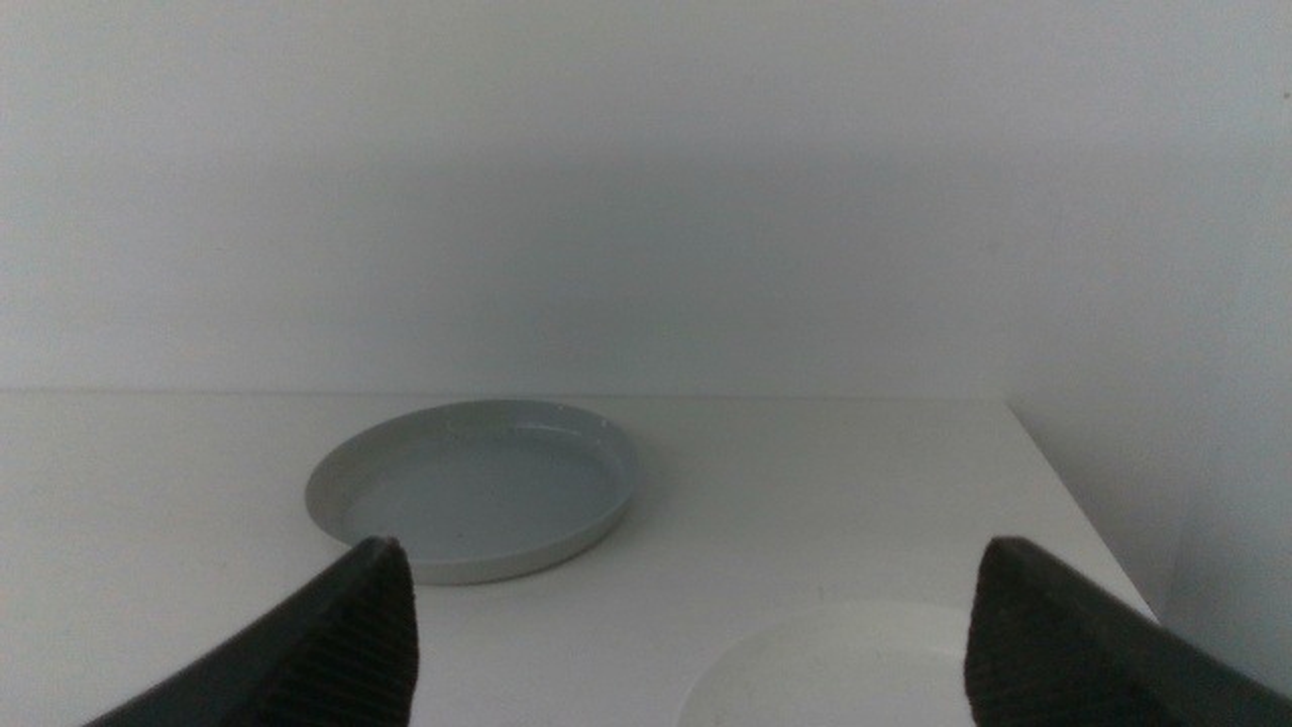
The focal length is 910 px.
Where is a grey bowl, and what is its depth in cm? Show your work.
Location: (477, 487)
Edge pixels: (305, 492), (636, 492)
Apparent size = 636 - 305 = 331 px
Physical size: about 18.8 cm
Depth = focal length * physical size / apparent size = 910 * 18.8 / 331 = 51.7 cm
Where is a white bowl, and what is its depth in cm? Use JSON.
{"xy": [838, 665], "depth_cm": 39.5}
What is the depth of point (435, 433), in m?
0.59
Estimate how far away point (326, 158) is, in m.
0.60
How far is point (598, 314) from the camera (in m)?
0.64
